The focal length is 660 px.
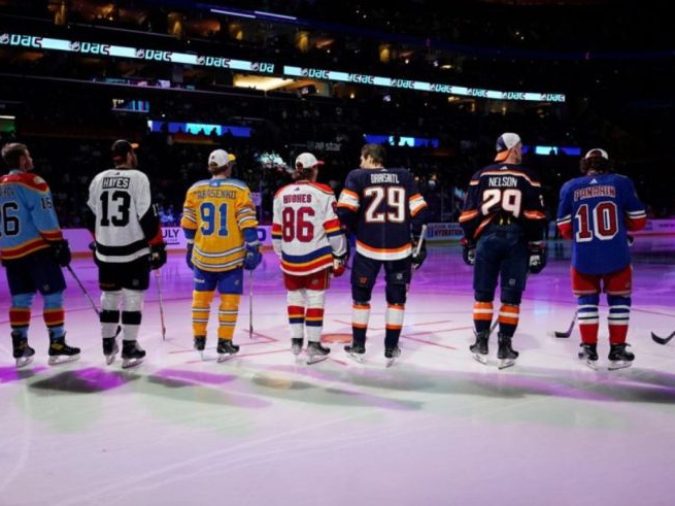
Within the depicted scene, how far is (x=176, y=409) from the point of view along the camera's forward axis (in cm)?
425

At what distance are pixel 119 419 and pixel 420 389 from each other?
2.07 m

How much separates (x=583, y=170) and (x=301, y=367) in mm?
2851

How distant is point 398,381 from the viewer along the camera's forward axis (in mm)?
4976

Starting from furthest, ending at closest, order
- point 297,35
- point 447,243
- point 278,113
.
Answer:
point 297,35 → point 278,113 → point 447,243

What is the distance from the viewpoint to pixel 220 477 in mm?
3125

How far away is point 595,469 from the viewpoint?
3.22m

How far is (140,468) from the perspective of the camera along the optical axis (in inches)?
128

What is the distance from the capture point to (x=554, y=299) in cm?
937

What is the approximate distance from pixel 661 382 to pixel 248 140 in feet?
82.7

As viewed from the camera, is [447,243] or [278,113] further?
[278,113]

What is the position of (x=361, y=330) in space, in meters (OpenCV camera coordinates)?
(0.20, 0.66, 5.61)

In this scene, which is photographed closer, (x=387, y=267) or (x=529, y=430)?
(x=529, y=430)

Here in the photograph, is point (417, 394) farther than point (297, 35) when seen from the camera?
No

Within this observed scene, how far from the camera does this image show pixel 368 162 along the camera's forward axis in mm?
5600

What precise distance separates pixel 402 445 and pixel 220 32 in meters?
33.9

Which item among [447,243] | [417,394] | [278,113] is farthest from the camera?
[278,113]

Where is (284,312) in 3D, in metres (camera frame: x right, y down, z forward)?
(-0.66, 0.75, 8.32)

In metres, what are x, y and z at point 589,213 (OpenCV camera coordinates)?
(2.01, -0.31, 5.30)

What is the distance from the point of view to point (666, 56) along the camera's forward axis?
1662 inches

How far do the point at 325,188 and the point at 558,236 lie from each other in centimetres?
2058

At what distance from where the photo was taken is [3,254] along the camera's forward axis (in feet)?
17.9

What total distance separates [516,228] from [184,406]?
2.90 meters
